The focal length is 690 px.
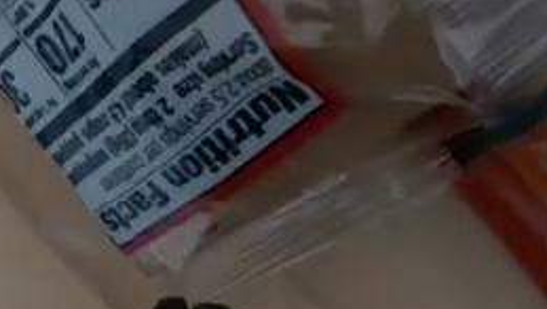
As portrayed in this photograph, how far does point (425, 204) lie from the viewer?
119 mm

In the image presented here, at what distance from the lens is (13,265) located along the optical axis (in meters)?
0.127

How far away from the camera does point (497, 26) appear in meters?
0.092

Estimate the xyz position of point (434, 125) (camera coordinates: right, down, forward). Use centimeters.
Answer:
(2.0, -0.3, 9.6)

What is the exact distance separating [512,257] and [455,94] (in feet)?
0.133

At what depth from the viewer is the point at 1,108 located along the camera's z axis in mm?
118

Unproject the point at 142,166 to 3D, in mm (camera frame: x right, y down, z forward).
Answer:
(-16, 1, 81)

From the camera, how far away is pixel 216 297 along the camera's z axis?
0.416ft

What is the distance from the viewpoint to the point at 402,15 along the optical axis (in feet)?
0.287

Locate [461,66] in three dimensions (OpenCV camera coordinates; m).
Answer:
(0.023, -0.011, 0.092)

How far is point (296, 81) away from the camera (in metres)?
0.080

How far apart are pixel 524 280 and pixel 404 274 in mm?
19

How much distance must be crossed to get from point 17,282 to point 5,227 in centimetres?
1.2

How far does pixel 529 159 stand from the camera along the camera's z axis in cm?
11.2

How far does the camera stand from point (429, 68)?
0.295ft

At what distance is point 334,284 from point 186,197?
0.050 m
